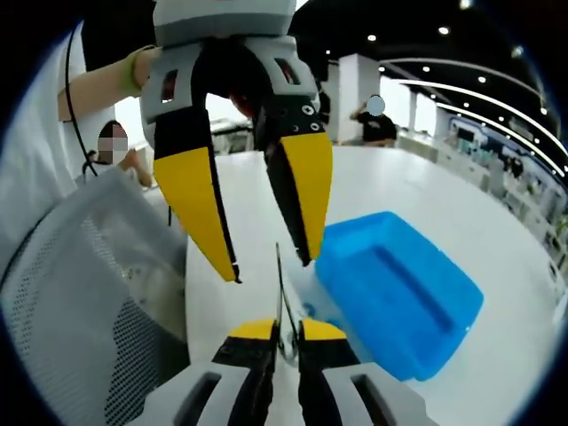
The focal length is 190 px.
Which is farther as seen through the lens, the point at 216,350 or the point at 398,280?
the point at 398,280

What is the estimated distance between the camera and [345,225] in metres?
0.20

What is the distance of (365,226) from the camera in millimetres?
210

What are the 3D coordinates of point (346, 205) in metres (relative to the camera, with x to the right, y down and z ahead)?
(0.115, -0.041, 0.344)

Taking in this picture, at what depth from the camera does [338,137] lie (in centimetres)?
390.0

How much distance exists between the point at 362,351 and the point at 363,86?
13.599 ft

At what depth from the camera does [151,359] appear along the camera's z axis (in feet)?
0.35

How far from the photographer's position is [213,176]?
60 mm

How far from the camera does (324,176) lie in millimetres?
69

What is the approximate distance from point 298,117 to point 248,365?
98 millimetres

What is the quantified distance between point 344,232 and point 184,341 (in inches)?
8.59

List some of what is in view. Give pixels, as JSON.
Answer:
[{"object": "tweezers", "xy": [280, 284]}]

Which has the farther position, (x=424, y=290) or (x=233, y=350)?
(x=424, y=290)

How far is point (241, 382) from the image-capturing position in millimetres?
44

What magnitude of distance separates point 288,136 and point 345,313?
161 mm

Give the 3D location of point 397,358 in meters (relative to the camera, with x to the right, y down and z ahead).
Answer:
(0.079, 0.094, 0.091)

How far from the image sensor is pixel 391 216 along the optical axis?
0.21 metres

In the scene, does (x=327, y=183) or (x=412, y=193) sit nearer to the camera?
(x=327, y=183)
